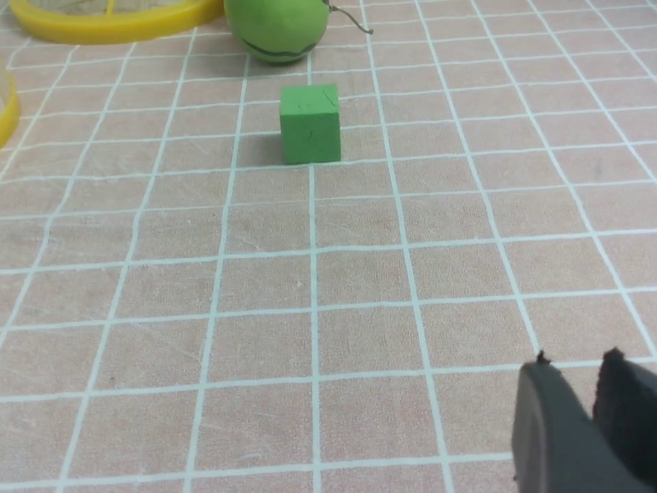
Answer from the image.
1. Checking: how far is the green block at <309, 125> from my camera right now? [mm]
approximately 369 mm
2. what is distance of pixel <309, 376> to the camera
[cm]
approximately 26.9 cm
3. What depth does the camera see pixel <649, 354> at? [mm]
approximately 269 mm
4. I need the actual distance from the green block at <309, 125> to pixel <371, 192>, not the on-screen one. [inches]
approximately 2.2 in
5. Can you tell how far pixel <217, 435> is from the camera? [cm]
approximately 25.0 cm
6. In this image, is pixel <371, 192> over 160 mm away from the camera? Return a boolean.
true
